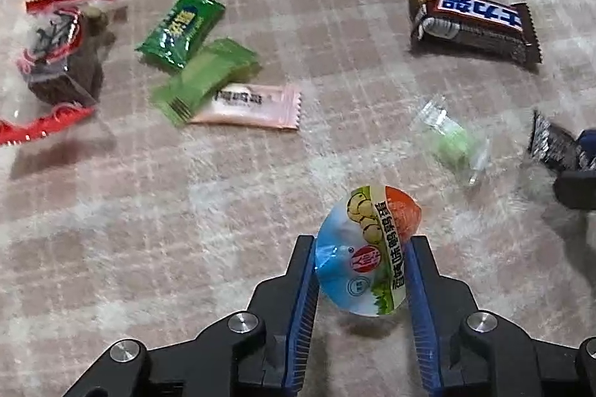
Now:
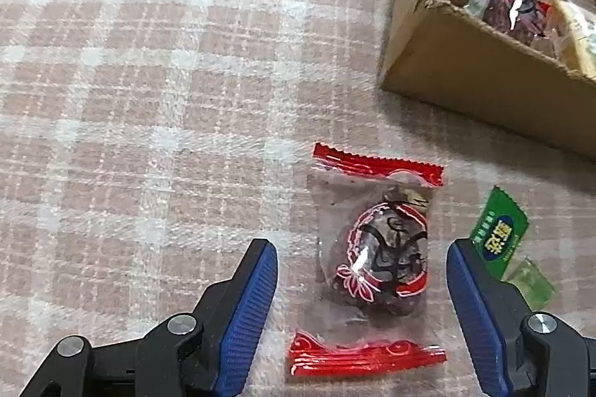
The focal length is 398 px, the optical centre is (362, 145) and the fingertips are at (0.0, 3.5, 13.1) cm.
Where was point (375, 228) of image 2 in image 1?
[42, 29]
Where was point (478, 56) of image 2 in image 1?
out of view
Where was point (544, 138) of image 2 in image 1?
out of view
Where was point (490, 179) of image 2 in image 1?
out of view
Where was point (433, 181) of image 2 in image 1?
out of view
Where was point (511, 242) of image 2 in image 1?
[194, 23]
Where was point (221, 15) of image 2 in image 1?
out of view
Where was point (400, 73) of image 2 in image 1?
out of view
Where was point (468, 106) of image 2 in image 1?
out of view
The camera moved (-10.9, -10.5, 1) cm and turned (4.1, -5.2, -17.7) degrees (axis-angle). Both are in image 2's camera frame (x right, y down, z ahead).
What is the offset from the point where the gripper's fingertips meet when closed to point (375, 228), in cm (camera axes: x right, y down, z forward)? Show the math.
In image 1: (42, 29)
Lens distortion: too large to triangulate
Estimated depth ≈ 13.0 cm
Right of the camera = (x - centre x) * depth / focal length = (375 - 362) * 13.0 / 398 = 0.4 cm
Down from the camera = (y - centre y) * depth / focal length = (228 - 145) * 13.0 / 398 = 2.7 cm
From the fingertips = (right, down, depth) - fingertips = (0.4, 2.7, 13.0) - (0.0, 3.5, 13.1) = (0.4, -0.8, -0.1) cm
Between the fingers? yes
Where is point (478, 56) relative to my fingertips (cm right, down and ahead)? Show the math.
In image 1: out of view, so can't triangulate
Estimated depth ≈ 14.2 cm
Right of the camera ≈ 4.3 cm
Down from the camera ≈ -3.4 cm
From the fingertips = (right, down, depth) - fingertips = (4.3, -3.4, 14.2) - (0.0, 3.5, 13.1) = (4.3, -6.9, 1.1) cm
Between the fingers? no
